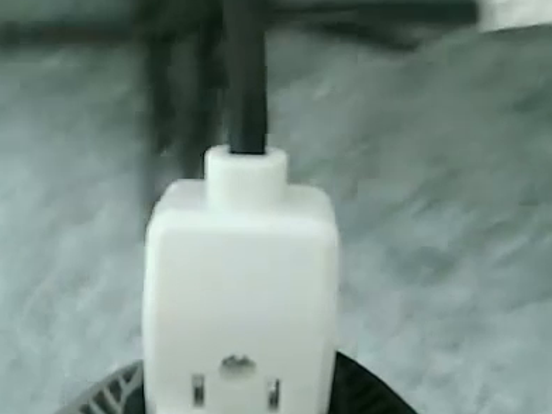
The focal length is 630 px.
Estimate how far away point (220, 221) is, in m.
0.100
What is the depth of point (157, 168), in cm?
18.5
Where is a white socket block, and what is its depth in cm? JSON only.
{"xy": [238, 310], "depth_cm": 10.3}
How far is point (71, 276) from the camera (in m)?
0.199
